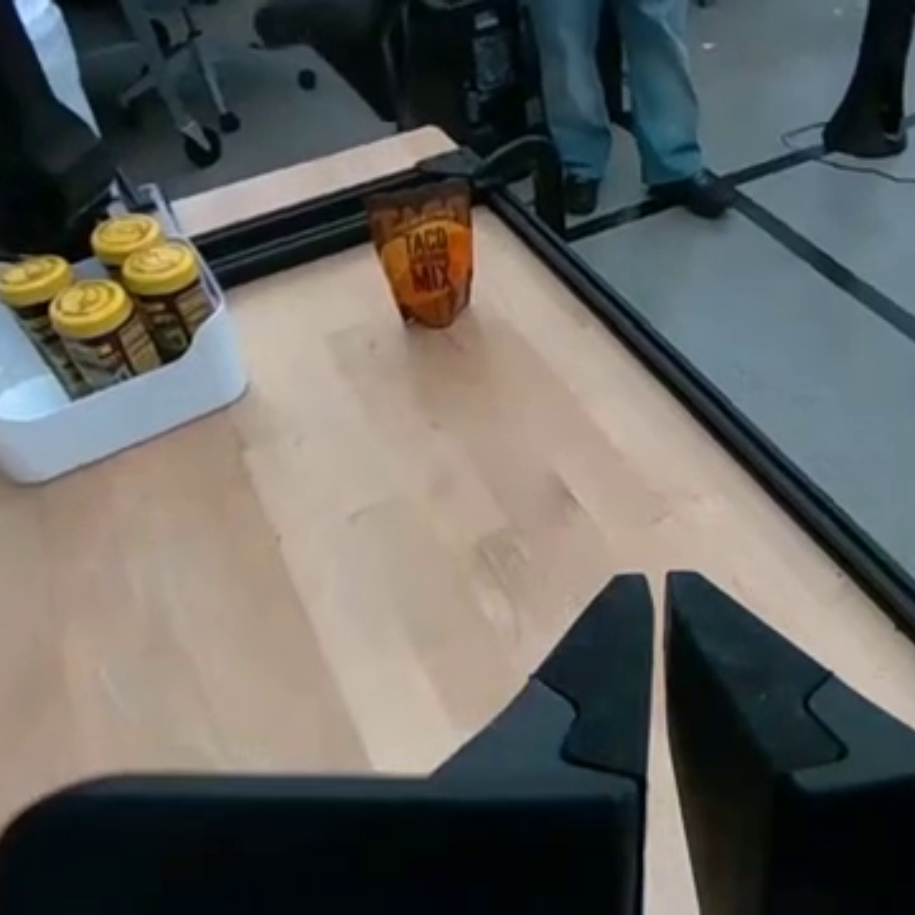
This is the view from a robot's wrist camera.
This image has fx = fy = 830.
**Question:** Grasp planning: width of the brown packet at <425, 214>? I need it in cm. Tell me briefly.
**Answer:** Edge to edge, the brown packet at <425, 214> spans 7.1 centimeters.

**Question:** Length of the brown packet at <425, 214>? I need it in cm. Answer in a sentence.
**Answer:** Physically, the brown packet at <425, 214> is about 11.4 centimeters in length.

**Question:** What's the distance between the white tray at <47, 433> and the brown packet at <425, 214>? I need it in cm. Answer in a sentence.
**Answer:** The segment joining the white tray at <47, 433> and the brown packet at <425, 214> has a length of 30.7 centimeters.

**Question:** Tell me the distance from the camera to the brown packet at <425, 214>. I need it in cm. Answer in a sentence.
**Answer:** Looking through the camera, the brown packet at <425, 214> is about 62.4 centimeters away.

